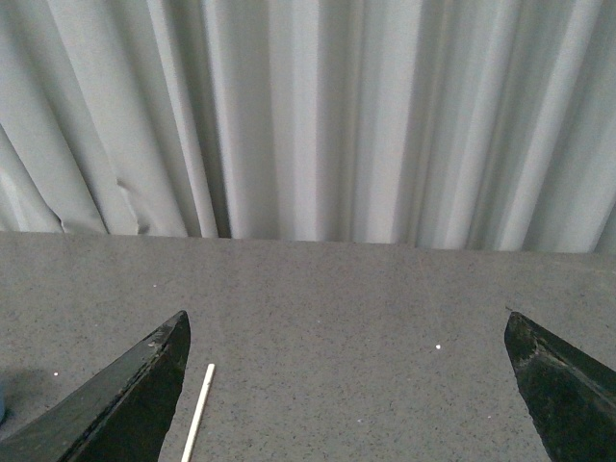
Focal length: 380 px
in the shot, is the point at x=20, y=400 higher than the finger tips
No.
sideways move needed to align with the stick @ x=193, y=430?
That's 12.1 centimetres to the left.
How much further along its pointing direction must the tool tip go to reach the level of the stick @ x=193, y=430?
15.1 centimetres along the approach axis.
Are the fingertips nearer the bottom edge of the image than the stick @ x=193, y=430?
No.
